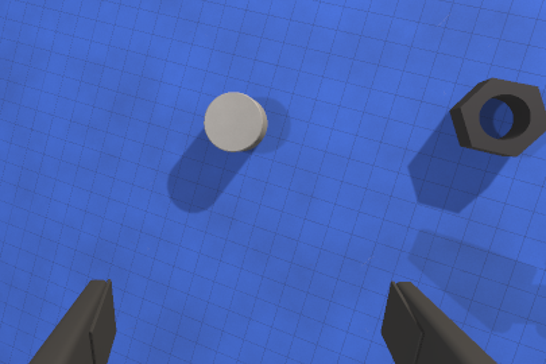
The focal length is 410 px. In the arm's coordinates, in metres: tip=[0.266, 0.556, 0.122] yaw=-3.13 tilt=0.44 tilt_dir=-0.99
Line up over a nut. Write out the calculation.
Nut: at (519, 107)
Going straight down, the gripper lands at: (290, 212)
Offset right in the picture ~ 0.125 m
Offset up in the picture ~ 0.066 m
Picture right, in the arm's axes = (cos(yaw), sin(yaw)) = (cos(-3.13), sin(-3.13)) = (-1.000, -0.012)
Picture up, in the arm's axes = (-sin(yaw), cos(yaw)) = (0.012, -1.000)
Move = offset right * picture right + offset up * picture up = 0.125 * (-1.000, -0.012) + 0.066 * (0.012, -1.000) = (-0.124, -0.068) m
Goal = tip + move = (0.266, 0.556) + (-0.124, -0.068) = (0.142, 0.488) m
Length of the move = sqrt((-0.124)**2 + (-0.068)**2) = 0.141 m
Lined up before the move (within 0.02 m)? 0.141 >= 0.02, so no
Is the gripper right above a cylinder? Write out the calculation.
Cylinder: at (235, 122)
Going straight down, the gripper lands at: (290, 212)
Offset right in the picture ~ -0.032 m
Offset up in the picture ~ 0.056 m
Picture right, in the arm's axes = (cos(yaw), sin(yaw)) = (cos(-3.13), sin(-3.13)) = (-1.000, -0.012)
Picture up, in the arm's axes = (-sin(yaw), cos(yaw)) = (0.012, -1.000)
Move = offset right * picture right + offset up * picture up = -0.032 * (-1.000, -0.012) + 0.056 * (0.012, -1.000) = (0.033, -0.056) m
Goal = tip + move = (0.266, 0.556) + (0.033, -0.056) = (0.299, 0.500) m
Length of the move = sqrt(0.033**2 + (-0.056)**2) = 0.065 m
Lined up (within 0.02 m)? 0.065 >= 0.02, so no
